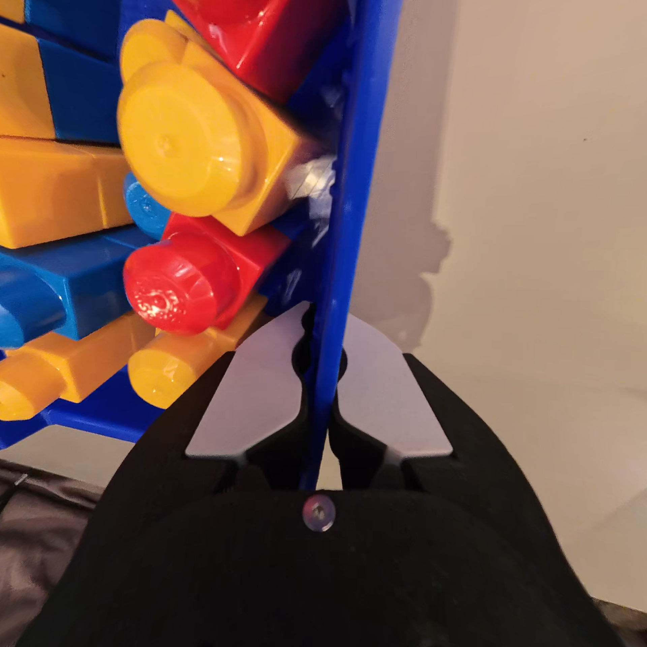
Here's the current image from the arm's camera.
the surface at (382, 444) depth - 0.066 m
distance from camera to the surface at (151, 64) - 0.062 m
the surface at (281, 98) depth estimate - 0.097 m
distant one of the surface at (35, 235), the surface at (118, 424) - the surface at (118, 424)
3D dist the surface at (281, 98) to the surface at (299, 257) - 0.069 m
